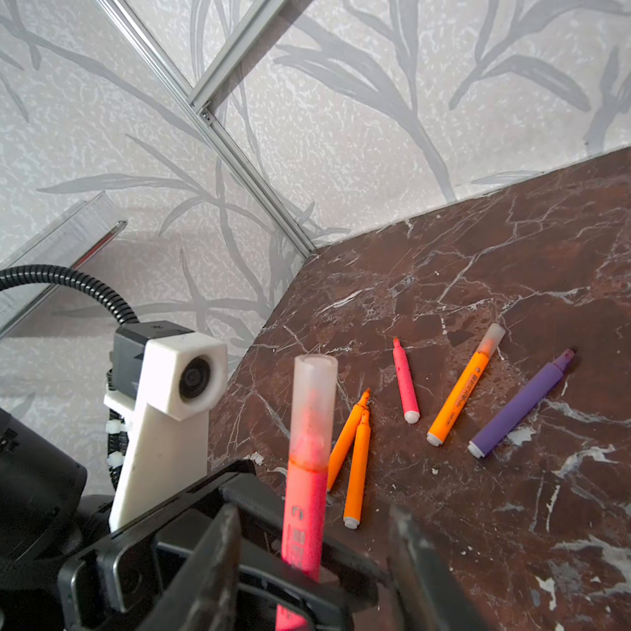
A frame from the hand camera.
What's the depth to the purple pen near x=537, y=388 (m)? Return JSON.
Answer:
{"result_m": 0.300}
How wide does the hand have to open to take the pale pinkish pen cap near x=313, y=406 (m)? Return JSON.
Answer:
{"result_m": 0.014}
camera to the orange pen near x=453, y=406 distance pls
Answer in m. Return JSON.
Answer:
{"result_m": 0.339}
